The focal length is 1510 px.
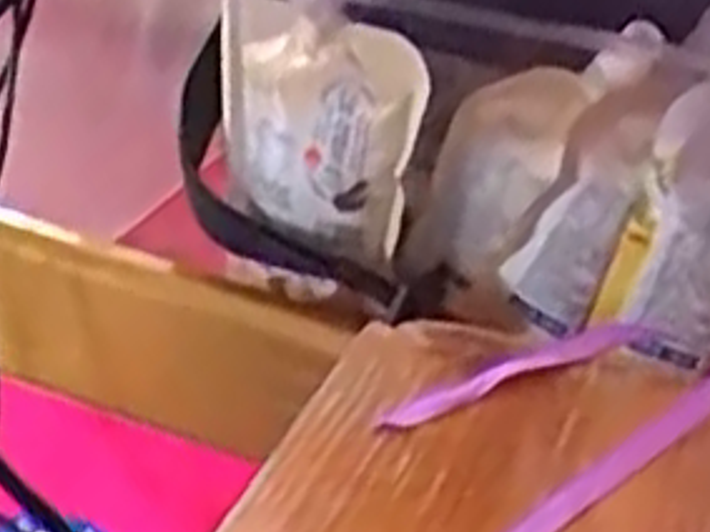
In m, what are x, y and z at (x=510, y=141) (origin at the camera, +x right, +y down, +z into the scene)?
(0.060, -0.048, 0.600)

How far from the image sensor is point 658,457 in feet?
1.575

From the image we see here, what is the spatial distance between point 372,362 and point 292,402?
0.073 meters

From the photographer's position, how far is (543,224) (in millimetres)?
599

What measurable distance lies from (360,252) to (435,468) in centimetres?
18.2

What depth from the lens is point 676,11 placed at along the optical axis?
62.3 centimetres

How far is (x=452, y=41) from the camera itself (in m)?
0.588

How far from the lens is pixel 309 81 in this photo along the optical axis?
0.601 metres

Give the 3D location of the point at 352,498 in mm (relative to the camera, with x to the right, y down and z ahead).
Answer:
(-1, 68, 443)

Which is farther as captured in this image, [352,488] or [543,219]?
[543,219]

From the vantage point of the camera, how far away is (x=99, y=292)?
2.043 feet

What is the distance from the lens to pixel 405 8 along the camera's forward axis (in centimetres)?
57.6

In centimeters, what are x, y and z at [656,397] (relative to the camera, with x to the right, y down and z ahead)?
(10.3, 4.6, 52.9)

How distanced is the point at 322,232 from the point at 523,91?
0.319ft

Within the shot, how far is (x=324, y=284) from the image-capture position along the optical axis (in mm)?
618

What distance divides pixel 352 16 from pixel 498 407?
17.4 cm

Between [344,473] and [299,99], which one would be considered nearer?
[344,473]

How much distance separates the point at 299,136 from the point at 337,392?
13.9 cm

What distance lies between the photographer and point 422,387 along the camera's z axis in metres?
0.498

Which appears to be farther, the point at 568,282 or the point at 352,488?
the point at 568,282

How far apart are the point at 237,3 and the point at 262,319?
0.417ft
